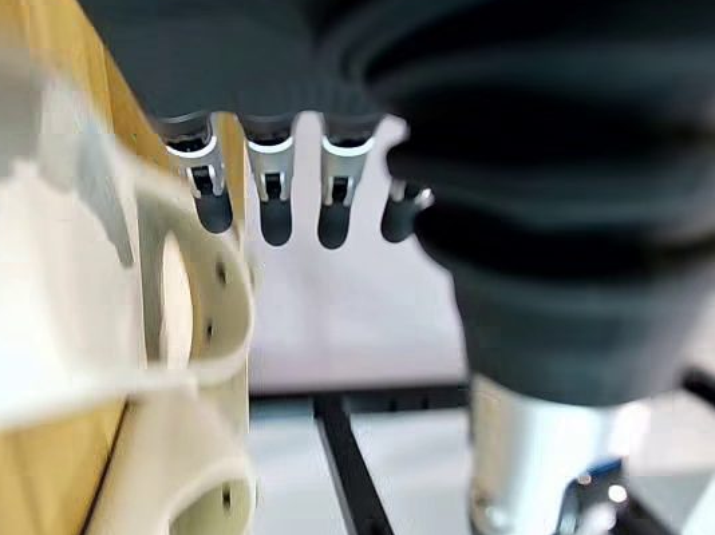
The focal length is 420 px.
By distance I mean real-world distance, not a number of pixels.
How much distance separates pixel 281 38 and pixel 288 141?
7.7 cm

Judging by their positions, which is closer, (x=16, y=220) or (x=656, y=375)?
(x=656, y=375)

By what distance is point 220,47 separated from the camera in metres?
0.063

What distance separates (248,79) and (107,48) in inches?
0.83

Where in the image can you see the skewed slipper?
[176,331]

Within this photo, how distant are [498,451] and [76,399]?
161 mm

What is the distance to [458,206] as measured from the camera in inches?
2.45

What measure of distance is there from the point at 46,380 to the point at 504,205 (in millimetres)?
154

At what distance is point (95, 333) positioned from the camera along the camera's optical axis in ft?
0.563

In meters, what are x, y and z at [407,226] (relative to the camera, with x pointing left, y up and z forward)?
(-0.017, 0.014, 0.147)

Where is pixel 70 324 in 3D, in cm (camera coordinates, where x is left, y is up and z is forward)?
(10.8, -2.1, 14.9)

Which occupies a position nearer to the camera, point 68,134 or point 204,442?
point 68,134

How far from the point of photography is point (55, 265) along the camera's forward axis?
0.462 feet

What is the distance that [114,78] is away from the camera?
0.728ft

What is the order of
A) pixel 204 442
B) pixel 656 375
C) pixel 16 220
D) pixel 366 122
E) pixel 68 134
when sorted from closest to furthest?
pixel 656 375, pixel 366 122, pixel 16 220, pixel 68 134, pixel 204 442

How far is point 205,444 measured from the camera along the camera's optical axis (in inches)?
8.58

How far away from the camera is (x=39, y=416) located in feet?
0.449

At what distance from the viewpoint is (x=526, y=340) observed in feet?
0.206
